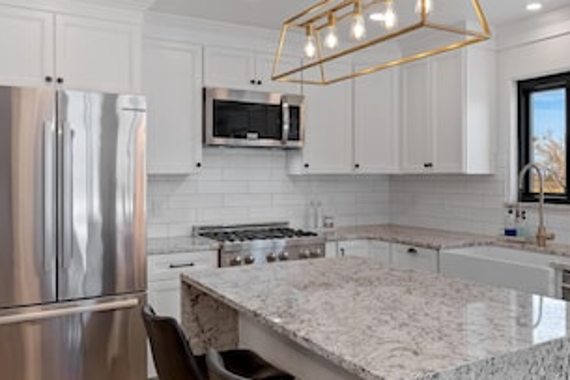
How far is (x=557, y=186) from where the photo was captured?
382 cm

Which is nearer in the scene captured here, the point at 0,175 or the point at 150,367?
the point at 0,175

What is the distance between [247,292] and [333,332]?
64 cm

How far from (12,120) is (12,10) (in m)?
0.66

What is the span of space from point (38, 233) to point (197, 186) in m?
1.39

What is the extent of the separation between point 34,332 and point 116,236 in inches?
24.2

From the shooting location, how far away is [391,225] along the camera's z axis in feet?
17.2

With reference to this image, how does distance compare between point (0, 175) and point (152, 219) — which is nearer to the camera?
point (0, 175)

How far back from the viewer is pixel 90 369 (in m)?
3.59

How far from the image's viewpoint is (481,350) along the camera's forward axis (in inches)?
55.4

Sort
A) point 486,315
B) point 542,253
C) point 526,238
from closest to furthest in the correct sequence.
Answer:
point 486,315, point 542,253, point 526,238

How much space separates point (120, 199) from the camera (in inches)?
142

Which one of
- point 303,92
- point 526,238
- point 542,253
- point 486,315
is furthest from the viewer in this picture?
point 303,92

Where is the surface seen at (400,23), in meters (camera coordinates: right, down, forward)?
(0.83, -1.19, 4.18)

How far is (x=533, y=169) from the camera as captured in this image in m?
3.99

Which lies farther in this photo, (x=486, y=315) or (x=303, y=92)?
(x=303, y=92)

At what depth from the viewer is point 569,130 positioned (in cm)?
372

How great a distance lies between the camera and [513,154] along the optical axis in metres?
4.08

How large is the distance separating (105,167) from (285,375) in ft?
6.02

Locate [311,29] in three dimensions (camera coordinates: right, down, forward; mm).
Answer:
(112, -635, 2379)

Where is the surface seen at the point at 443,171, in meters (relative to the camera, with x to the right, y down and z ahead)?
(1.19, -0.14, 4.34)

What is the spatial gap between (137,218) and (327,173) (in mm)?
1663

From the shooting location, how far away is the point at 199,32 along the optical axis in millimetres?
4354
